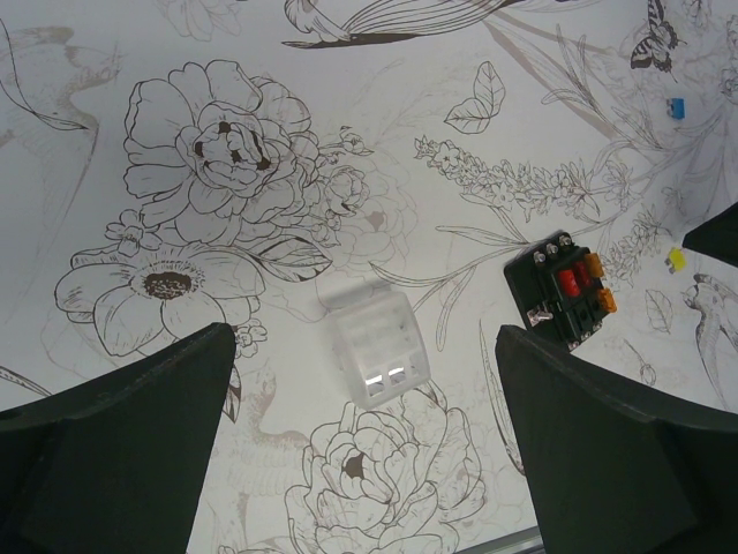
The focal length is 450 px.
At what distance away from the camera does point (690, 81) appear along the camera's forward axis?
0.436 metres

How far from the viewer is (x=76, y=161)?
0.221 m

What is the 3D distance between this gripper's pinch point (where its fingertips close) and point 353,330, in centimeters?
12.5

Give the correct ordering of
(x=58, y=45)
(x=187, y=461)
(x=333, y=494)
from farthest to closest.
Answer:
(x=333, y=494), (x=58, y=45), (x=187, y=461)

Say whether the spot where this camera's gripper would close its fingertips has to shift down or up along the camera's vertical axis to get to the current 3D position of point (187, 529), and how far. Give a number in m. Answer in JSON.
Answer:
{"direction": "down", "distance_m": 0.045}

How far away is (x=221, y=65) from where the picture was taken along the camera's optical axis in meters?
0.253

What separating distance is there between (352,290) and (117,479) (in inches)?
8.00

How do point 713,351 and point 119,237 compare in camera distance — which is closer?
point 119,237

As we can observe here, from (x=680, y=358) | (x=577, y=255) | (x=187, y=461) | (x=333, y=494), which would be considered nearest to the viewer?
(x=187, y=461)

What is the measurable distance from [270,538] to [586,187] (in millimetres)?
343

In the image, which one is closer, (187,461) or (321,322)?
(187,461)

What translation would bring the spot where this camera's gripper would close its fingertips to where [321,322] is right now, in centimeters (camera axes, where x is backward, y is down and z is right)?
(-12.1, 0.8, -2.3)

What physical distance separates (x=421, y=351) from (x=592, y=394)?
0.187 meters

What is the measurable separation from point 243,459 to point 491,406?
0.172 metres

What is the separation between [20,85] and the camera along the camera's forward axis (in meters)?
0.213

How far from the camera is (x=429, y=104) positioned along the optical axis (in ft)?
1.015

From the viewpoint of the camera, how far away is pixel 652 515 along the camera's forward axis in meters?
0.069

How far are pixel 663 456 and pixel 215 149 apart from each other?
245mm

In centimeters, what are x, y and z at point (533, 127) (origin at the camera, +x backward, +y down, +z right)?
(-34.8, -11.7, 12.7)

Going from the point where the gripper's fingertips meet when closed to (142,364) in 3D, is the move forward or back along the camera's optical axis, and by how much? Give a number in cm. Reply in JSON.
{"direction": "back", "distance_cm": 4.6}

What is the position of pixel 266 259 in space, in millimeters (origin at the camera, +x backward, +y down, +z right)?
(-259, -11, -59)

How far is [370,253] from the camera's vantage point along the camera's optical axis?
28.6 centimetres

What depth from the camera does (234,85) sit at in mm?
255

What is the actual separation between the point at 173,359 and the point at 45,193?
0.166 m

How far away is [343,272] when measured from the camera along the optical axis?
278 millimetres

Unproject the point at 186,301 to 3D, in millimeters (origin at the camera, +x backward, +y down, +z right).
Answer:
(-240, 12, -98)

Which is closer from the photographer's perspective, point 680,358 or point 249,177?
point 249,177
